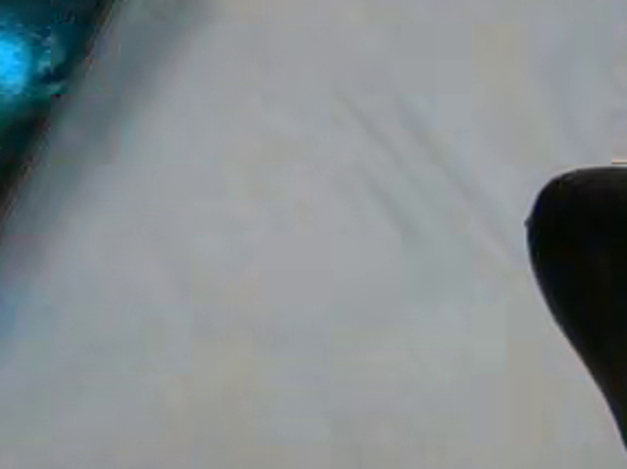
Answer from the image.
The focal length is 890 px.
**Is point (597, 97) out past 900 mm from the camera?
(A) Yes (B) No**
B

**Point (308, 408) or point (303, 23), which one's closer?
(A) point (308, 408) (B) point (303, 23)**
A

**Between point (132, 163) and point (257, 1), which is at greater depth?
(A) point (257, 1) (B) point (132, 163)**
A

**Give me the range from the camera to point (314, 248).
(A) 91 mm (B) 316 mm (C) 170 mm (D) 49 mm**
B

**What depth does the camera see point (500, 12) at?
(A) 629 mm (B) 301 mm (C) 435 mm (D) 910 mm**
C

**Estimate the true distance between point (132, 163) and point (500, 12).
(A) 442 mm (B) 305 mm (C) 211 mm (D) 639 mm**
C

**Calculate the distance from point (303, 23) to point (308, 408).
(A) 183 mm (B) 315 mm**
A

